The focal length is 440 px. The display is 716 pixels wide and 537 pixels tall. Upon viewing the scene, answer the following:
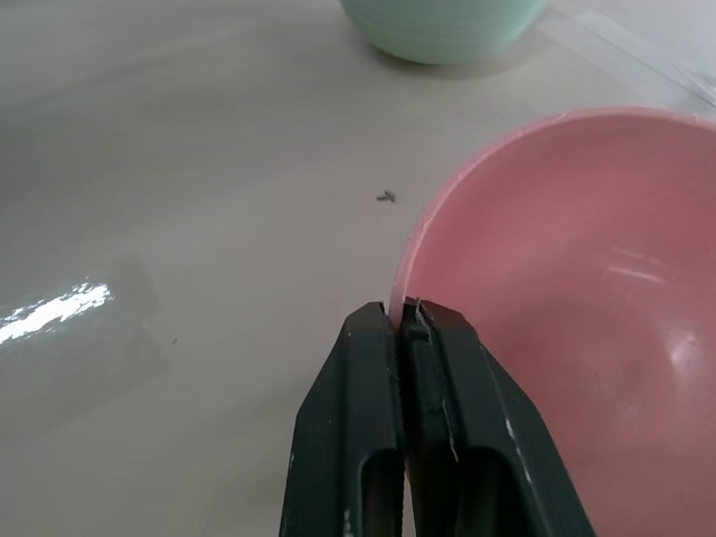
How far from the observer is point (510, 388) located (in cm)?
6.6

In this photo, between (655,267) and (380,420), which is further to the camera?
(655,267)

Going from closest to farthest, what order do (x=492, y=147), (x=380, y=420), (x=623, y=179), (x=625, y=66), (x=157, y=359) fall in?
(x=380, y=420)
(x=492, y=147)
(x=623, y=179)
(x=157, y=359)
(x=625, y=66)

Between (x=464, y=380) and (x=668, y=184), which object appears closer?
(x=464, y=380)

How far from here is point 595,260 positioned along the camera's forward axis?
0.444 ft

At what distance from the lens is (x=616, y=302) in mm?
137

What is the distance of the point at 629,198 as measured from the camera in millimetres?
123

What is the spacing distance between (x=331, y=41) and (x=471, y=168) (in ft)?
0.68

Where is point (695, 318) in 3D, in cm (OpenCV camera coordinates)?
(10.4, 1.5, 13.2)

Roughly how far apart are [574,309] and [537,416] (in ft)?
0.28

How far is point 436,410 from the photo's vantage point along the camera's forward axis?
64 mm

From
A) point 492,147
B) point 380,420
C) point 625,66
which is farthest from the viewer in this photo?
point 625,66

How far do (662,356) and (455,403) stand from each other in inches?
4.19

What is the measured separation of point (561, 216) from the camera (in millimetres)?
126

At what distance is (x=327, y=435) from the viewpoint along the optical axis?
0.200 ft

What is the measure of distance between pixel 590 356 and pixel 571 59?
0.23 m

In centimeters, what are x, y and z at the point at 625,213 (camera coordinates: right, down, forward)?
(7.9, -1.6, 12.6)

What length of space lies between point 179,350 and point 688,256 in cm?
16.4

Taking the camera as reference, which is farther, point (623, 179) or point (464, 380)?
point (623, 179)

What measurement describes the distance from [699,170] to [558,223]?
35mm

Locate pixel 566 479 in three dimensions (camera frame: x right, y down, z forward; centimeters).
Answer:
(2.8, 2.7, 5.6)

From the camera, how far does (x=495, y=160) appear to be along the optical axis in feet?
0.32

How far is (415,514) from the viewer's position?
2.69 inches
